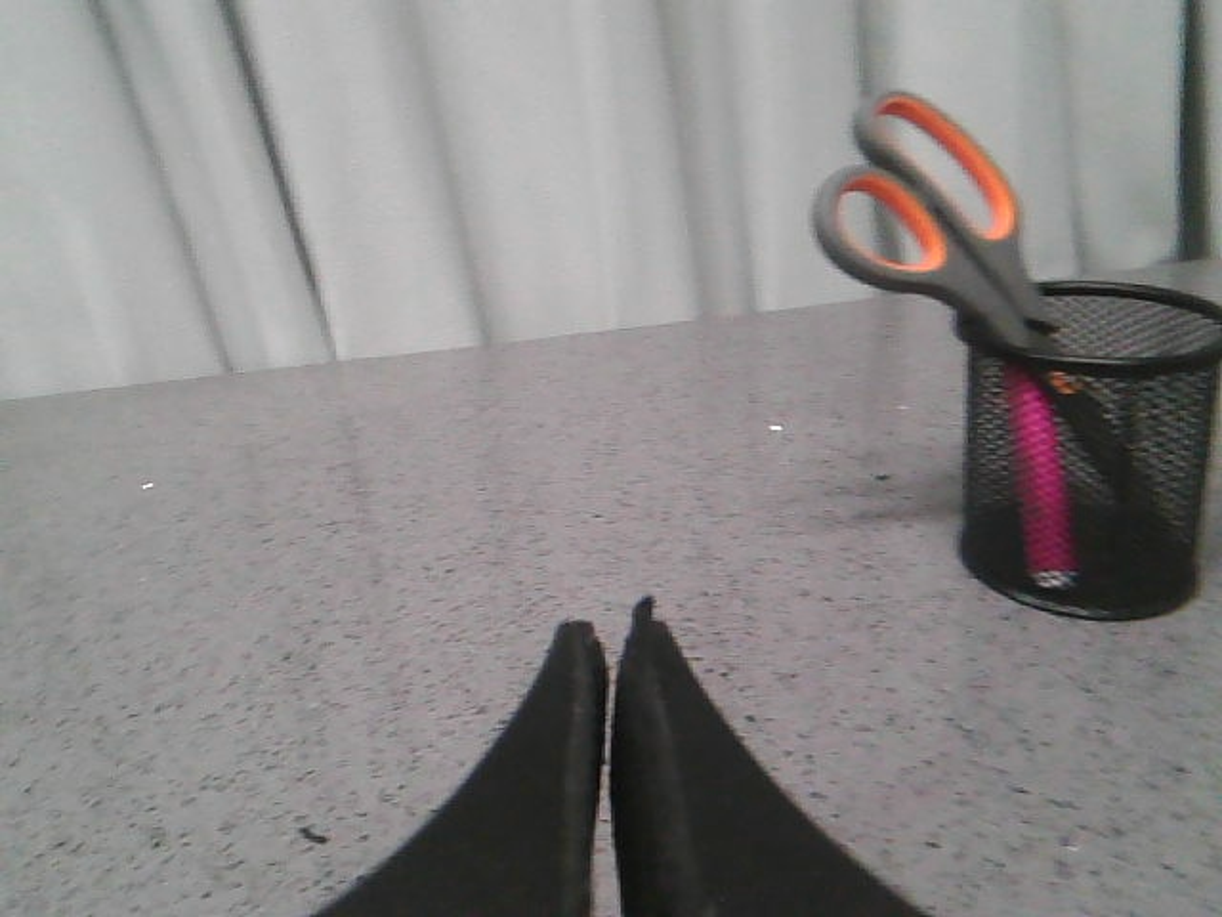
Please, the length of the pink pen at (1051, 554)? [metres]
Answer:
0.077 m
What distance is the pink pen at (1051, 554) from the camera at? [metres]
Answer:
0.326 m
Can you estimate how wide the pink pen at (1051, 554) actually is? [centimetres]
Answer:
1.6 cm
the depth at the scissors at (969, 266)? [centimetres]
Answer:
32.5 cm
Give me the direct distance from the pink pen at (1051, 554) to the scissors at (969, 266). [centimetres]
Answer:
10.3 cm
